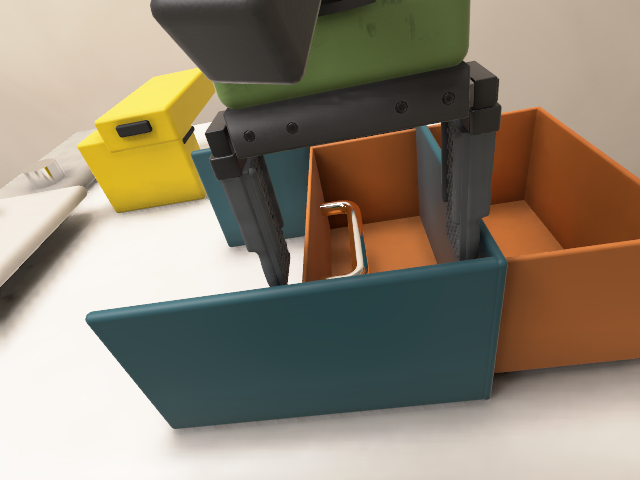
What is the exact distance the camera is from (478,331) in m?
0.212

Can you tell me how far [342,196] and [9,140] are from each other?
3.987 ft

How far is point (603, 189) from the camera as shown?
26.5 centimetres

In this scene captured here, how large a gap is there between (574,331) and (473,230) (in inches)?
4.03

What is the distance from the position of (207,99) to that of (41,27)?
26.66 inches

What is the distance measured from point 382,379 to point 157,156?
16.77 inches

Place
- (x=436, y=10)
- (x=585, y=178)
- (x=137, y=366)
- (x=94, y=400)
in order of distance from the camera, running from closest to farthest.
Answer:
(x=436, y=10) → (x=137, y=366) → (x=585, y=178) → (x=94, y=400)

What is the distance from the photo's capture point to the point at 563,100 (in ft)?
3.481

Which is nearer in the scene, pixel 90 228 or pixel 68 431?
pixel 68 431

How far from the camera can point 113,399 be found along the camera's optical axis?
0.311 metres

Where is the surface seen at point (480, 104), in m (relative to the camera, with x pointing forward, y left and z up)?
(0.159, -0.066, 0.055)

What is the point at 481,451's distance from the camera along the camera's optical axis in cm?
23.5

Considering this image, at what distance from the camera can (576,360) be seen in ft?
0.819

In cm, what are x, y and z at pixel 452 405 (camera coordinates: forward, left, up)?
(25.6, -8.7, -10.9)

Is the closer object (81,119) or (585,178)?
(585,178)

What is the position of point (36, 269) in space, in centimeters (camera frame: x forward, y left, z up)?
(49.3, 35.9, -3.7)

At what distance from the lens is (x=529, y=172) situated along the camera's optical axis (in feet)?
1.229

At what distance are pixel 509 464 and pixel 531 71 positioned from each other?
1.069 meters

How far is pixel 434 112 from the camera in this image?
151 mm

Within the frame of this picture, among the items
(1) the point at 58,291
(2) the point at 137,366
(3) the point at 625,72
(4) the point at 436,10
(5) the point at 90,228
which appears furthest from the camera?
(3) the point at 625,72

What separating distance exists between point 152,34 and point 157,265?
78.5 cm

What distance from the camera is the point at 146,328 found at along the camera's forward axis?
0.696 ft

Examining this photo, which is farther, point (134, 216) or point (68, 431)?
point (134, 216)
